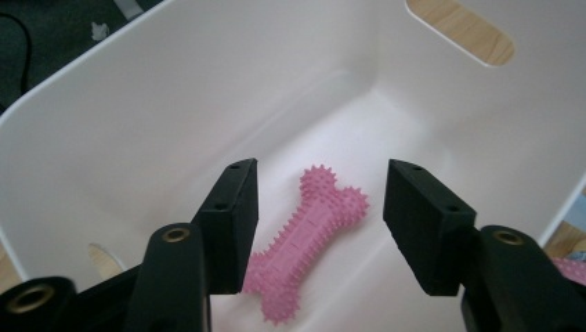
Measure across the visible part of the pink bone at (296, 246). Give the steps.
Physical span ~ 9.5 cm
Endpoints: (261, 296), (339, 187)
Span in pixels = sqrt((339 - 261)**2 + (296 - 187)**2) = 134 px
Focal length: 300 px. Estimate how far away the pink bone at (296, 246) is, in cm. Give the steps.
Depth = focal length * physical span / span in pixels = 300 * 9.5 / 134 = 21.3 cm
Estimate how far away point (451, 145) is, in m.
0.261
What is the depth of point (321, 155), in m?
0.269
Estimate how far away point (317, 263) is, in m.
0.235
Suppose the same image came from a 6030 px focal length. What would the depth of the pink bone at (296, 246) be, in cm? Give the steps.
Depth = focal length * physical span / span in pixels = 6030 * 9.5 / 134 = 427.5 cm
